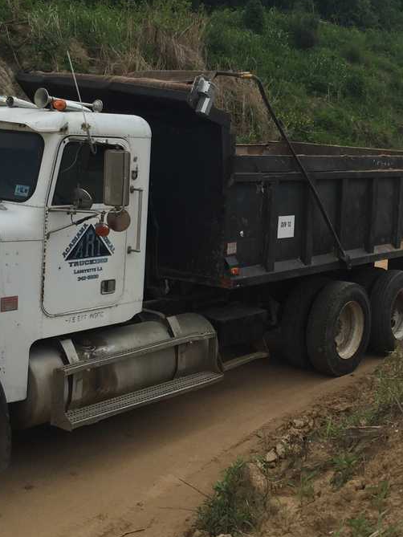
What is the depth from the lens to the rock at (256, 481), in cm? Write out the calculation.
Edge pixels: (247, 462), (267, 495)
Real span parallel to the image plane ≈ 25.4 cm
Apparent span = √((267 - 247)² + (495 - 462)²) = 39 px
Focal length ≈ 790 px
Depth = focal length · real span / apparent span = 790 · 25.4 / 39 = 514.5 cm
